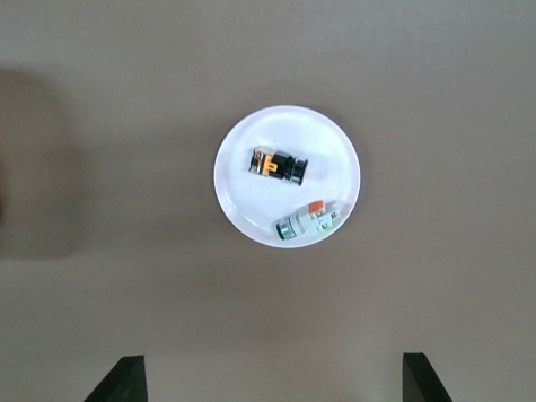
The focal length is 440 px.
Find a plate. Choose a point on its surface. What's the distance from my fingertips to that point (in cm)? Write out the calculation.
Where the fingertips would meet: pixel (273, 363), depth ≈ 16.4 cm
Plate: pixel (244, 198), depth ≈ 57.2 cm
Ahead = object depth - fingertip depth = 57.2 - 16.4 = 40.8 cm
Right of the fingertips ≈ -6.5 cm
Down from the fingertips ≈ -6.7 cm
Distance = sqrt(ahead^2 + right^2 + down^2) = sqrt(40.8^2 + (-6.5)^2 + (-6.7)^2) = 41.9 cm
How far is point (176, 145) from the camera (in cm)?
55.7
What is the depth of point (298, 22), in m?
0.509
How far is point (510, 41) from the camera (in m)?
0.511
